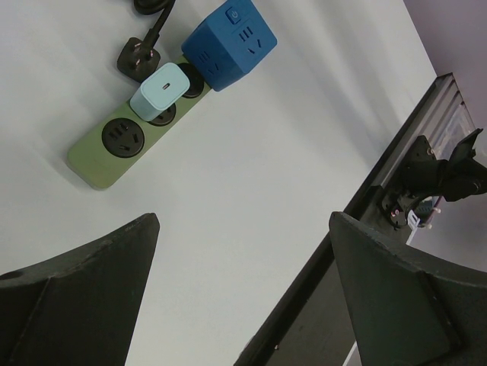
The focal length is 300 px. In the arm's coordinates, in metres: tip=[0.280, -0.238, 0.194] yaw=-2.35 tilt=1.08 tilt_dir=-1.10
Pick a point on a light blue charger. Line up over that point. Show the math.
Light blue charger: at (166, 85)
Where the gripper would land: (153, 220)
Offset right in the picture ≈ -0.011 m (measured parallel to the ground, though from here the point appears right of the landing spot)
Offset up in the picture ≈ 0.113 m
Picture right, in the arm's axes = (cos(yaw), sin(yaw)) = (cos(-2.35), sin(-2.35)) = (-0.703, -0.711)
Picture up, in the arm's axes = (-sin(yaw), cos(yaw)) = (0.711, -0.703)
Move = offset right × picture right + offset up × picture up = -0.011 × (-0.703, -0.711) + 0.113 × (0.711, -0.703) = (0.088, -0.072) m
New position = tip + move = (0.280, -0.238) + (0.088, -0.072) = (0.368, -0.310) m
Length of the move = √(0.088² + (-0.072)²) = 0.114 m
Lined up before the move (within 0.02 m)? 0.114 ≥ 0.02, so no
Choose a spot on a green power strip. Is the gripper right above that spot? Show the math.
Green power strip: at (100, 168)
Where the gripper would land: (153, 220)
Offset right in the picture ≈ -0.055 m
Offset up in the picture ≈ 0.046 m
Picture right, in the arm's axes = (cos(yaw), sin(yaw)) = (cos(-2.35), sin(-2.35)) = (-0.703, -0.711)
Picture up, in the arm's axes = (-sin(yaw), cos(yaw)) = (0.711, -0.703)
Move = offset right × picture right + offset up × picture up = -0.055 × (-0.703, -0.711) + 0.046 × (0.711, -0.703) = (0.071, 0.007) m
New position = tip + move = (0.280, -0.238) + (0.071, 0.007) = (0.351, -0.231) m
Length of the move = √(0.071² + 0.007²) = 0.071 m
Lined up (within 0.02 m)? 0.071 ≥ 0.02, so no
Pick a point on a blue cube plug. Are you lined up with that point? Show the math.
Blue cube plug: at (233, 38)
Where the gripper would land: (153, 220)
Offset right in the picture ≈ 0.045 m
Offset up in the picture ≈ 0.162 m
Picture right, in the arm's axes = (cos(yaw), sin(yaw)) = (cos(-2.35), sin(-2.35)) = (-0.703, -0.711)
Picture up, in the arm's axes = (-sin(yaw), cos(yaw)) = (0.711, -0.703)
Move = offset right × picture right + offset up × picture up = 0.045 × (-0.703, -0.711) + 0.162 × (0.711, -0.703) = (0.084, -0.146) m
New position = tip + move = (0.280, -0.238) + (0.084, -0.146) = (0.364, -0.384) m
Length of the move = √(0.084² + (-0.146)²) = 0.168 m
Lined up (within 0.02 m)? 0.168 ≥ 0.02, so no
